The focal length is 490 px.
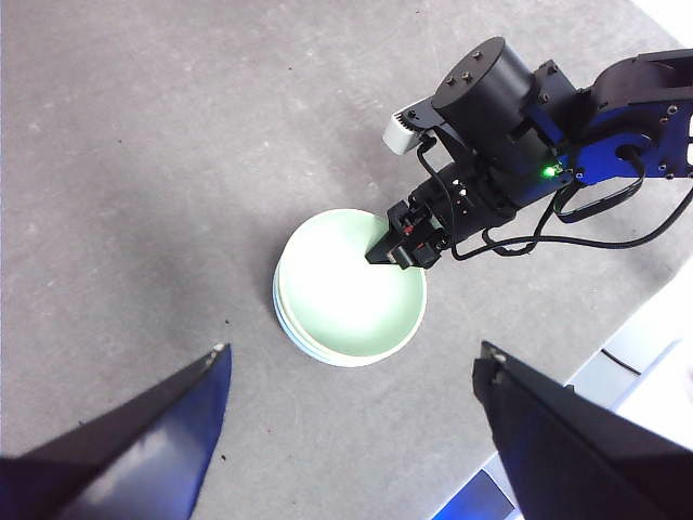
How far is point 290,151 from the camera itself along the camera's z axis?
58.5cm

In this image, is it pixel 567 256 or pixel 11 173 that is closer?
pixel 11 173

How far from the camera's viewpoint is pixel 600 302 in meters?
0.568

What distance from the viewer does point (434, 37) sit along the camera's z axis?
0.716 meters

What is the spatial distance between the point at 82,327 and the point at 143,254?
8.9 cm

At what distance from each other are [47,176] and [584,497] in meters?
0.576

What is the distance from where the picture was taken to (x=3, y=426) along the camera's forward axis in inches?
16.22

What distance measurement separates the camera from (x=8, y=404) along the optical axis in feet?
1.375

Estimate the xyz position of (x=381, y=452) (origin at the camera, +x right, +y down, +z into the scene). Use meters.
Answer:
(0.025, 0.177, 0.454)

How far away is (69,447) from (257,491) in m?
0.383

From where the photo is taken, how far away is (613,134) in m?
0.302

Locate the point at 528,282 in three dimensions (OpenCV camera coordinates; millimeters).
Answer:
(200, 25, 564)

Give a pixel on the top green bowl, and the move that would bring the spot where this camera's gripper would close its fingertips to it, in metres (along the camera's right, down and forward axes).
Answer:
[349, 286], offset (-0.005, -0.001, 0.349)

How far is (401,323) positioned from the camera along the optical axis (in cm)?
45.2

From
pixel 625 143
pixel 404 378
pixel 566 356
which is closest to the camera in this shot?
pixel 625 143

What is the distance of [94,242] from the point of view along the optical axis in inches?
19.45

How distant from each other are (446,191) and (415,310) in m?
0.121

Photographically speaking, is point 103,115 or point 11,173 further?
point 103,115
